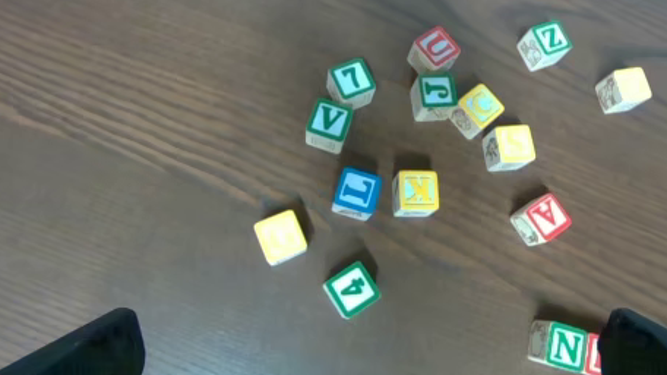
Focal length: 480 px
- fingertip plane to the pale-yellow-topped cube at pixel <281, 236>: 21 cm.
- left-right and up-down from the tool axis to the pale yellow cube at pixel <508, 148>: 11 cm to the right, 8 cm down.
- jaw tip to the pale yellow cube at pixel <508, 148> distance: 31 cm.
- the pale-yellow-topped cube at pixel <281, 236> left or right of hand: Left.
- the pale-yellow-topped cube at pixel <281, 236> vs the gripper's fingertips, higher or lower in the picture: Higher.
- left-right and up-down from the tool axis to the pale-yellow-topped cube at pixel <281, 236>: 6 cm to the left, 12 cm down.
